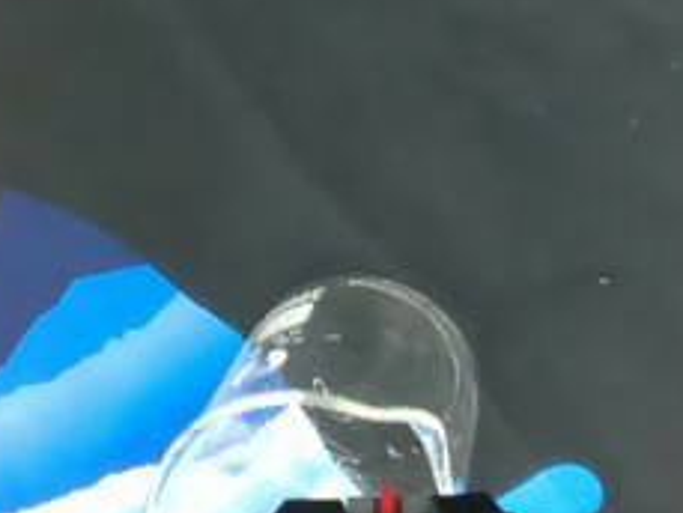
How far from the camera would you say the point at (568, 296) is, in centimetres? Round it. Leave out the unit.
41
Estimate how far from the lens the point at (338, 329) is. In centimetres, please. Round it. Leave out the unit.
40
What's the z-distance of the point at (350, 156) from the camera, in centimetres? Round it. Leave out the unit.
41
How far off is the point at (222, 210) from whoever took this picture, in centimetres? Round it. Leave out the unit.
42
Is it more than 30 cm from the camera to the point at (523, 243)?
Yes
